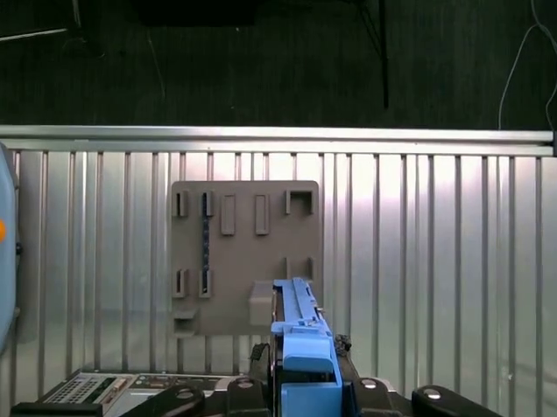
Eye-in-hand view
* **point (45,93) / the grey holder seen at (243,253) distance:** 1.268 m
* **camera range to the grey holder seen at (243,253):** 0.480 m
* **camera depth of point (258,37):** 1.295 m
